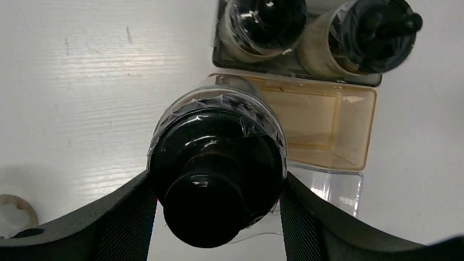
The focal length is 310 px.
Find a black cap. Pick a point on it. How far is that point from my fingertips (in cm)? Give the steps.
Where the fingertips would meet: pixel (217, 174), depth ≈ 14.9 cm
Black cap: pixel (381, 25), depth ≈ 22.4 cm
Forward = object depth − fingertip depth = 22.4 − 14.9 = 7.5 cm
Right of the fingertips ≈ 11.5 cm
Down from the fingertips ≈ -9.8 cm
Distance = √(forward² + right² + down²) = √(7.5² + 11.5² + (-9.8)²) = 16.9 cm
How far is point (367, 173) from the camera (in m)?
0.37
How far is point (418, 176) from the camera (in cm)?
37.6
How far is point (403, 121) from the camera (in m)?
0.36
